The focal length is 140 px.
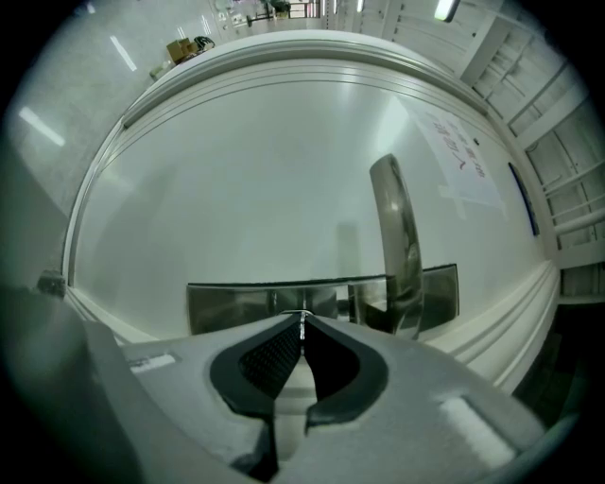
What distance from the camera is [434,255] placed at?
13.1 cm

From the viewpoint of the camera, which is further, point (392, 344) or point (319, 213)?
point (319, 213)

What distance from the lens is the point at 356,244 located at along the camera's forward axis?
0.140m

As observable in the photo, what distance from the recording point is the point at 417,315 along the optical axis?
66 mm

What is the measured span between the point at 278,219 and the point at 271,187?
1.68 inches

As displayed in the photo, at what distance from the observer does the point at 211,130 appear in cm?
19.7

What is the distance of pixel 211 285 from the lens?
0.450 ft

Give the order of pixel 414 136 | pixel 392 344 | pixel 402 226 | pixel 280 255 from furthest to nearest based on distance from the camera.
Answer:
pixel 414 136
pixel 280 255
pixel 402 226
pixel 392 344

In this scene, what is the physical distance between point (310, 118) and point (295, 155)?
89mm

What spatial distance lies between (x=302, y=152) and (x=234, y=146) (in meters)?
0.107

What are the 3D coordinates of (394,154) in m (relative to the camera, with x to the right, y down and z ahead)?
(0.130, -0.123, 0.163)

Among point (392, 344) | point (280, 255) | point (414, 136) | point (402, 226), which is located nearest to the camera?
point (392, 344)

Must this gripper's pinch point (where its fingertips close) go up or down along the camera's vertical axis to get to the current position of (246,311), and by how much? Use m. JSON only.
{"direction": "down", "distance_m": 0.021}

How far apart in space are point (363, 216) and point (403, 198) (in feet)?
0.221

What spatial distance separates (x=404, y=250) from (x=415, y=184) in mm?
140

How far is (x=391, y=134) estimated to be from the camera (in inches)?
6.80

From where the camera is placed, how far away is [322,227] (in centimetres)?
14.6

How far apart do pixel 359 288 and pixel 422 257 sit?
0.276ft

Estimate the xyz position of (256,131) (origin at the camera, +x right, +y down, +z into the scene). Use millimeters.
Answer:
(-74, -171, 185)

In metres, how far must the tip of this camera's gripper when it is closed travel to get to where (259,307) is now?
0.049

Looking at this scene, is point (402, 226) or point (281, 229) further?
point (281, 229)

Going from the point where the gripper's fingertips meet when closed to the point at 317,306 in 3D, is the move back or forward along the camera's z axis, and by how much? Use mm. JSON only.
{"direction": "forward", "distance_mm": 25}

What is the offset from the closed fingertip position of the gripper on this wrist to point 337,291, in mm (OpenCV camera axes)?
(39, -4, 23)

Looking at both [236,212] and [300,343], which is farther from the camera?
[236,212]

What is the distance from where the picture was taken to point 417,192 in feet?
0.489

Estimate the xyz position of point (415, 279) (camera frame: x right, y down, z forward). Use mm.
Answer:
(66, 23, 69)

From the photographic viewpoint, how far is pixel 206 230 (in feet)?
0.500
